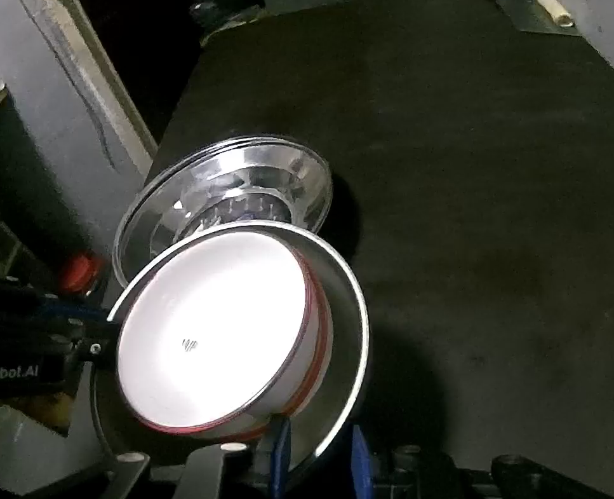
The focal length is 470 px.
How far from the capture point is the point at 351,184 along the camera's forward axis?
34.9 centimetres

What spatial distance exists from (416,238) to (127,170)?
1.002 metres

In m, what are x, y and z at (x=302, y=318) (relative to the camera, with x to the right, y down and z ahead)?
(-0.001, 0.021, 0.142)

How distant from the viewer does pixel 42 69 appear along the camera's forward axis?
0.886 m

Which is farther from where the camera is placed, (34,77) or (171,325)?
(34,77)

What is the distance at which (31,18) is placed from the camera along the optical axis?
0.791 meters

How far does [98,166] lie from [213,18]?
85.8 cm

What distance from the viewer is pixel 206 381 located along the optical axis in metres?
0.142

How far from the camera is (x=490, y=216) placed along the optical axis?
0.296 metres

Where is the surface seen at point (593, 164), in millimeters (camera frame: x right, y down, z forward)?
(215, -71, 306)

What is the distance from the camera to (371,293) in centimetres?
28.1

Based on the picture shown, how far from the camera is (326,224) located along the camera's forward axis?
328 millimetres

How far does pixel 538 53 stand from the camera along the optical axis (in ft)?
1.395

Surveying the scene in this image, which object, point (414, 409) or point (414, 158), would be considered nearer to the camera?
point (414, 409)

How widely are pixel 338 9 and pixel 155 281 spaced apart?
1.853ft

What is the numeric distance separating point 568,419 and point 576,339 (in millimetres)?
48

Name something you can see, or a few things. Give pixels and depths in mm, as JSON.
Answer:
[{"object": "white bowl", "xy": [210, 336], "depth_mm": 153}]
